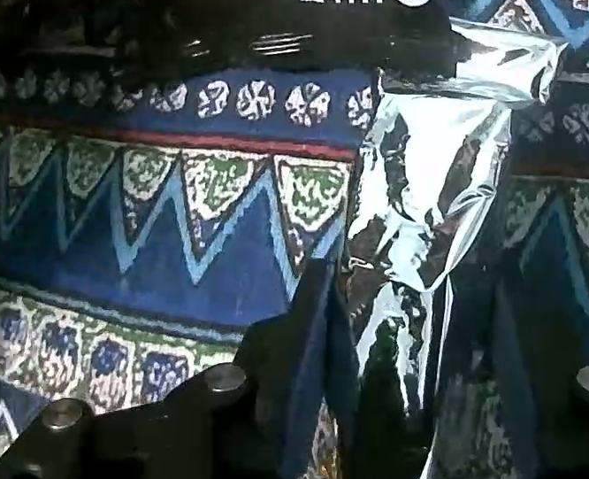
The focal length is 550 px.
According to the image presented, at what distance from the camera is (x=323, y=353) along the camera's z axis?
10.1 centimetres

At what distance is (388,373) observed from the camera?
100mm

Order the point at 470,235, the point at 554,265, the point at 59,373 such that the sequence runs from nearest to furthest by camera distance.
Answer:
the point at 470,235 < the point at 554,265 < the point at 59,373

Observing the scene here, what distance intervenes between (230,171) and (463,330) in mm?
75

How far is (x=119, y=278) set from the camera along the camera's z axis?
148 millimetres

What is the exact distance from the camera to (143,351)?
0.144 meters

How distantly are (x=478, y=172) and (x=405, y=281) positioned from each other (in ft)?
0.084

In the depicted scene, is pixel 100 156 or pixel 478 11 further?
pixel 100 156

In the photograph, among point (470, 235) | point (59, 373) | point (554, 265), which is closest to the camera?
point (470, 235)

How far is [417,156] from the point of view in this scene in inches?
4.15

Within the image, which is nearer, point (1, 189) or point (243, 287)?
point (243, 287)

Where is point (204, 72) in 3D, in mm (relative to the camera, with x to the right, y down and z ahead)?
(-26, -45, 147)

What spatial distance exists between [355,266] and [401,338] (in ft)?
0.055

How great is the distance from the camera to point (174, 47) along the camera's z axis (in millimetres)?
141

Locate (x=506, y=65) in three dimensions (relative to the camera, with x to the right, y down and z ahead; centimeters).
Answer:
(4.6, -3.7, 10.8)

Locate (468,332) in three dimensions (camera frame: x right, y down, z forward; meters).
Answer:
(0.033, 0.019, 0.102)

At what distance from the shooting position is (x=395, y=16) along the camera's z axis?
0.108 metres

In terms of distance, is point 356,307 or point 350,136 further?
point 350,136

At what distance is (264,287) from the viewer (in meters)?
0.140

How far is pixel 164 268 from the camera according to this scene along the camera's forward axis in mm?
146

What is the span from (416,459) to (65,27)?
160 mm

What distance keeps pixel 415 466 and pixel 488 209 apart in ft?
0.170

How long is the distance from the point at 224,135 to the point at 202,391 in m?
0.081
